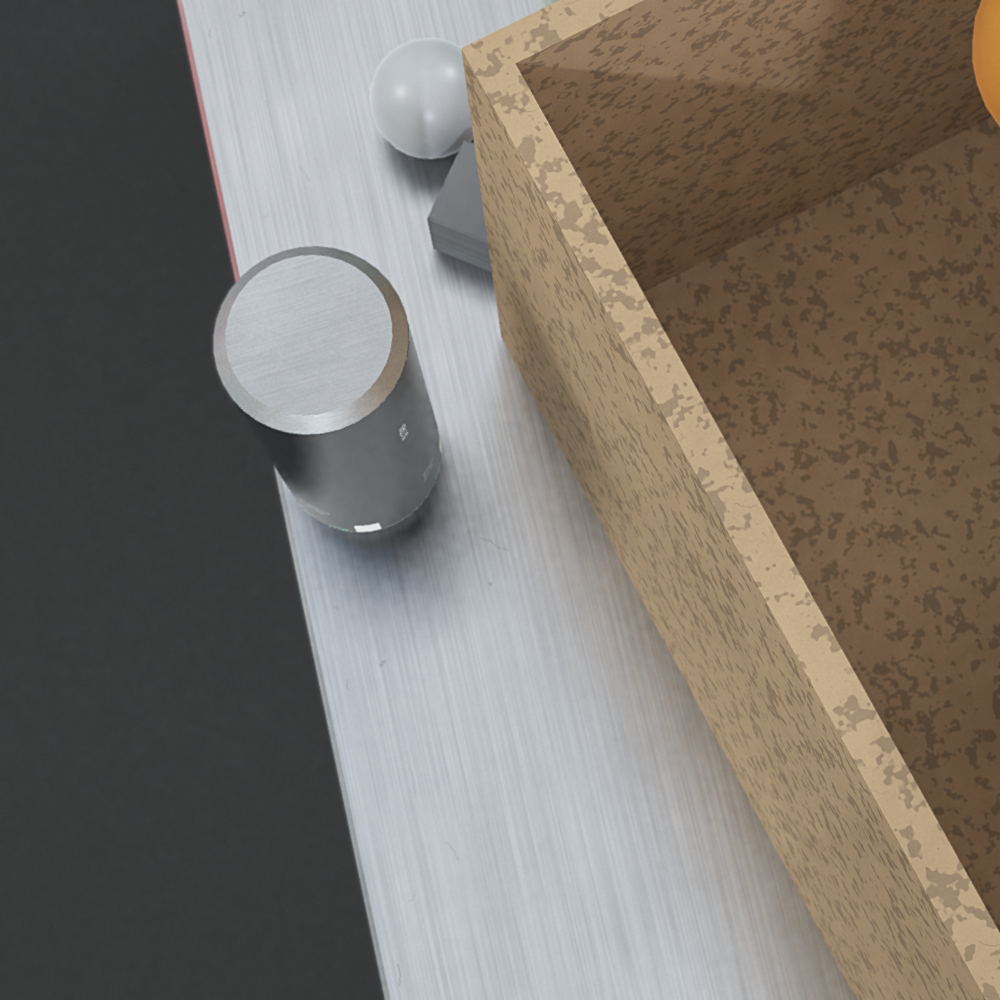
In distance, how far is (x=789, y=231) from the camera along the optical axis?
680 mm

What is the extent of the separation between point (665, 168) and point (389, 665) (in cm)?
18.7

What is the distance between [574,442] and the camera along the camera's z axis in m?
0.626

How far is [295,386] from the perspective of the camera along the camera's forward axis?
53.9cm

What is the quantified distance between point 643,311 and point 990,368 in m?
0.253

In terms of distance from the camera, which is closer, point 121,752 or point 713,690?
point 713,690

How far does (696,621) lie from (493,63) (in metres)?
0.172

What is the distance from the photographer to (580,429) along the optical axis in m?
0.596

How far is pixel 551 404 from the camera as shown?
2.084ft

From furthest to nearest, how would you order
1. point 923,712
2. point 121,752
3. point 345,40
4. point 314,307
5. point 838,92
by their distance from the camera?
point 121,752
point 345,40
point 923,712
point 838,92
point 314,307

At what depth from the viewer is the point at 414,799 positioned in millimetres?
646

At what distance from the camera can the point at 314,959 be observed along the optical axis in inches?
53.47

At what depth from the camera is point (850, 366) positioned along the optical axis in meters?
0.669

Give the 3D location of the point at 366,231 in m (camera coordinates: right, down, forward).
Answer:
(-0.046, -0.092, 0.690)

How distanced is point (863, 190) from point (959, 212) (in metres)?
0.033

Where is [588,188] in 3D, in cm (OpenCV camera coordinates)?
(2.5, -8.6, 56.2)

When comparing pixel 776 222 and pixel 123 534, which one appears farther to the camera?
pixel 123 534

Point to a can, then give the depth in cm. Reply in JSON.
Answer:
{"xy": [331, 385], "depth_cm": 53.8}
